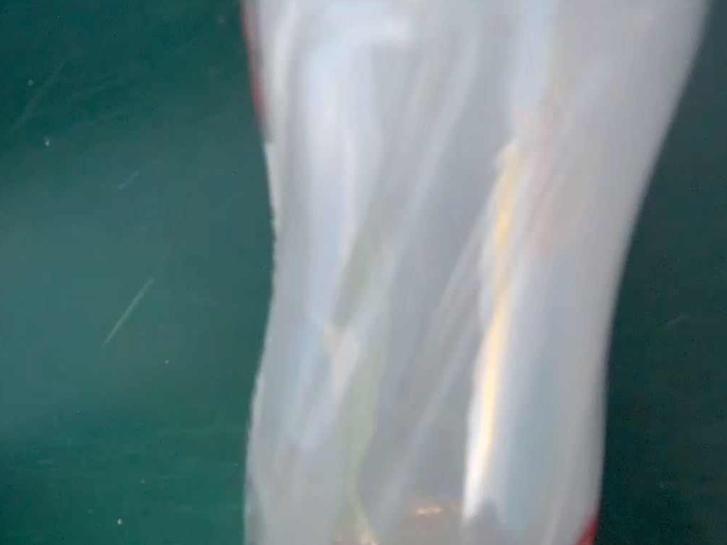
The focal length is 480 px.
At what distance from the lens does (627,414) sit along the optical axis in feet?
0.29

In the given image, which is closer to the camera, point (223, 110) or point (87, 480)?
point (223, 110)

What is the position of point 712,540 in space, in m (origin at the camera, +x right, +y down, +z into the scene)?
(0.063, 0.046, 0.081)

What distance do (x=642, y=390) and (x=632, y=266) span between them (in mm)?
22

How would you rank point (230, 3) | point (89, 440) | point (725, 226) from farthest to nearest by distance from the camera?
point (89, 440) > point (230, 3) > point (725, 226)

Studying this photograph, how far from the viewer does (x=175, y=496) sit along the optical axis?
0.440ft

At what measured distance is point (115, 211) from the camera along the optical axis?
0.457 ft

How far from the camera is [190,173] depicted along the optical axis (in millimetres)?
129

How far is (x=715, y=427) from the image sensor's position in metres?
0.08

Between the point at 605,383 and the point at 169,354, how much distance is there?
0.11 metres

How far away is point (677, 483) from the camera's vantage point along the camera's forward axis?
0.08 meters

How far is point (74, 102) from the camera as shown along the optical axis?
0.14 meters

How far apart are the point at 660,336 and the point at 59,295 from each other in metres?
0.16

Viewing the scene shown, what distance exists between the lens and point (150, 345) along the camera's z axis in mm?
136

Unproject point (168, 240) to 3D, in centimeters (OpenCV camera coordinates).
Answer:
(-5.1, -0.8, 13.2)

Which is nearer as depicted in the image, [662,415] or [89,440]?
[662,415]

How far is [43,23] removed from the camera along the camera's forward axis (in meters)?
0.15

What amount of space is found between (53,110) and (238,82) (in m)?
0.07

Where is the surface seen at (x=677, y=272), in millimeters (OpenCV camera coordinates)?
(56, 0, 83)

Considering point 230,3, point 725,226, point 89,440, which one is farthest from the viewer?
point 89,440

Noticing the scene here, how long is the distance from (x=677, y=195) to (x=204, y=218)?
106 millimetres

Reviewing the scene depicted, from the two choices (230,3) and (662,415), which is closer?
(662,415)

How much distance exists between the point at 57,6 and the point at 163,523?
0.457 ft
